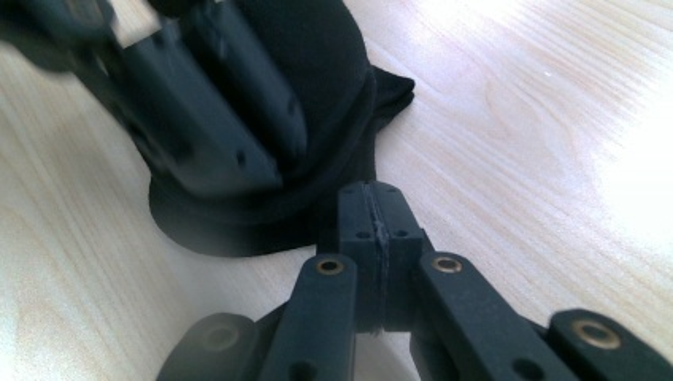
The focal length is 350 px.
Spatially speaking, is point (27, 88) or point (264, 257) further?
point (27, 88)

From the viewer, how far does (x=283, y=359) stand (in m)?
0.044

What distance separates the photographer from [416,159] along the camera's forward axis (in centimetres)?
13.0

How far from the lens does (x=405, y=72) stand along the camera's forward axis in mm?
153

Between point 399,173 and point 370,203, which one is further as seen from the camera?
point 399,173

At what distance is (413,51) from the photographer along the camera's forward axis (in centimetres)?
16.0

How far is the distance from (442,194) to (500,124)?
0.044 meters

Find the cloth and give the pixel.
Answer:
(334, 72)

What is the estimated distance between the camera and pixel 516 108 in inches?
5.65

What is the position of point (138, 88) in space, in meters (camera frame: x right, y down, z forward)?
(-0.037, -0.019, 0.064)

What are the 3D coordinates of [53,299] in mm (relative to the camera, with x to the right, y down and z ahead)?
(-85, 33, 103)

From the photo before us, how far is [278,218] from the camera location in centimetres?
10.2

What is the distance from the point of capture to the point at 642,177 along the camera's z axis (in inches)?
5.04

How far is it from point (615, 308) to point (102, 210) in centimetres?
16.8

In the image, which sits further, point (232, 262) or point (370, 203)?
point (232, 262)

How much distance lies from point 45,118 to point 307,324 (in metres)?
0.150

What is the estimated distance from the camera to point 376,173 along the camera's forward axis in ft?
0.412

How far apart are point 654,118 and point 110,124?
222mm
